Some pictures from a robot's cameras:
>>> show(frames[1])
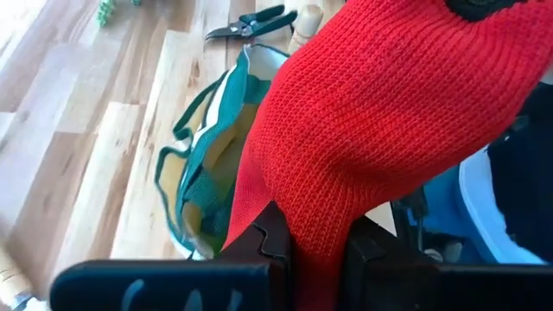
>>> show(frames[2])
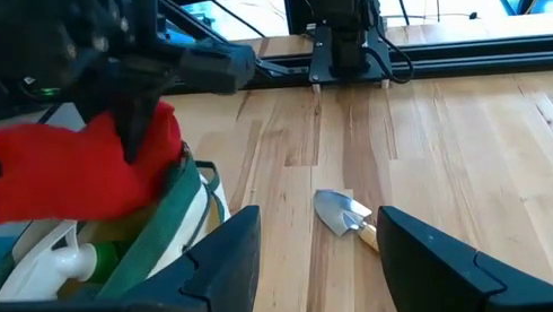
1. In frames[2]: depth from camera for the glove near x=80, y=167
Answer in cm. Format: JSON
{"answer_cm": 23}
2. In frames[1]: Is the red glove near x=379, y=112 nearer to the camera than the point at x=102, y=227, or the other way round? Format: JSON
{"answer": "red glove near x=379, y=112"}
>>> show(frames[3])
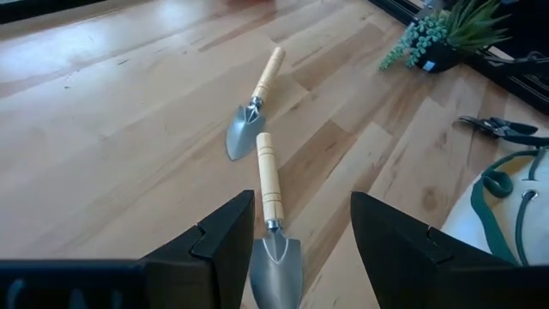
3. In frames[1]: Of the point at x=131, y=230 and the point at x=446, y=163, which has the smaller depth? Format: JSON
{"answer": "point at x=446, y=163"}
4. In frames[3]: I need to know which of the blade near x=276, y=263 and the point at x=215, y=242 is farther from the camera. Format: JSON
{"answer": "blade near x=276, y=263"}
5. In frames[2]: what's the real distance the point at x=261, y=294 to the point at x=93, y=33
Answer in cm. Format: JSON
{"answer_cm": 27}
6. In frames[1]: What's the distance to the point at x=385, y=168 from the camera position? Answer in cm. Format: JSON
{"answer_cm": 7}
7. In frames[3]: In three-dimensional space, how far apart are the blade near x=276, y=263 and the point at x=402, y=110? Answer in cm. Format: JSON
{"answer_cm": 31}
